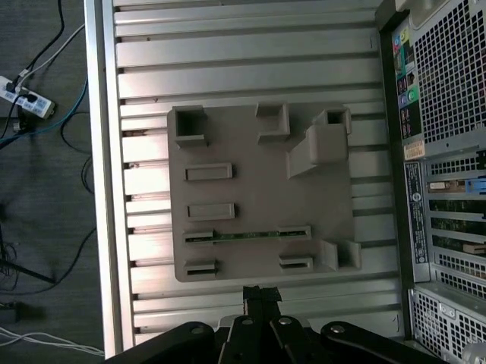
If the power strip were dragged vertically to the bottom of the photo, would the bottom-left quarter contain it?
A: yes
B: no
A

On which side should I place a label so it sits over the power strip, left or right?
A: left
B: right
A

